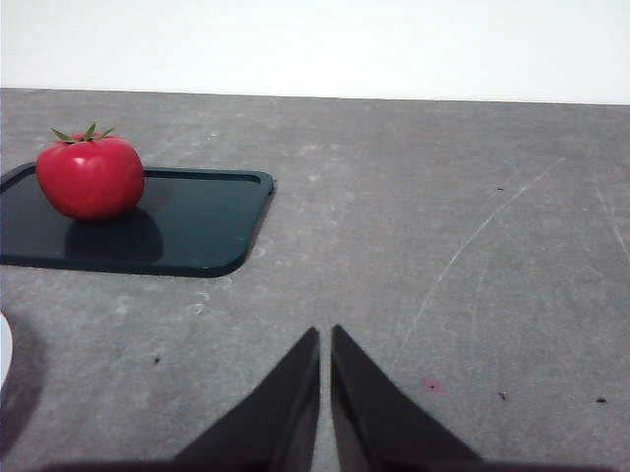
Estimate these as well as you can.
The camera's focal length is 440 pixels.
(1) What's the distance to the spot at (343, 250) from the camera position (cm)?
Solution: 35.7
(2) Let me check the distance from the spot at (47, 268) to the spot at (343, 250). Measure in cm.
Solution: 22.5
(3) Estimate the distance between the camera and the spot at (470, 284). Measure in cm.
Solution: 32.1
